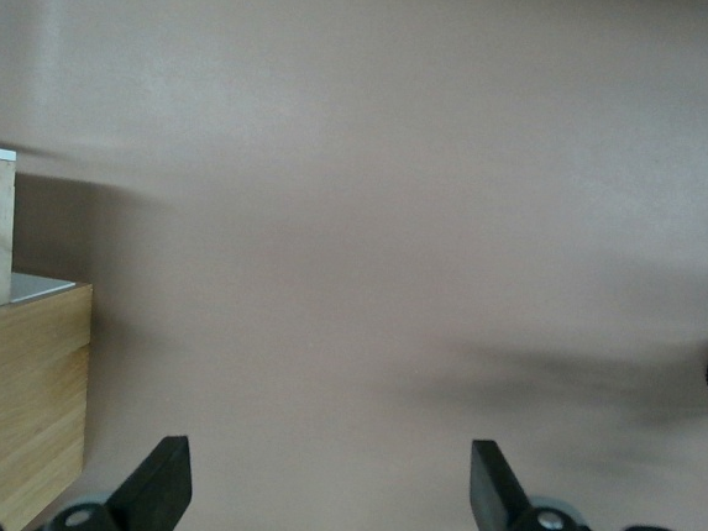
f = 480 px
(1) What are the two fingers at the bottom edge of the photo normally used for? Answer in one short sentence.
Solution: They are used to grip and hold objects.
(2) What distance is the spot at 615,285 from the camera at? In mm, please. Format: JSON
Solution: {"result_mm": 539}
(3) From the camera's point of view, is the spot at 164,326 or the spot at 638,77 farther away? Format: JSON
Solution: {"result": "spot at 164,326"}
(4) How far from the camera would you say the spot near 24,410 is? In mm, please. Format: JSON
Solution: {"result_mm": 496}
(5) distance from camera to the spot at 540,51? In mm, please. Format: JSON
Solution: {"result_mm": 510}
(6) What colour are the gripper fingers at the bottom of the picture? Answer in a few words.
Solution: They are black.
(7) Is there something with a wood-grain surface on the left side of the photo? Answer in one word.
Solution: Yes
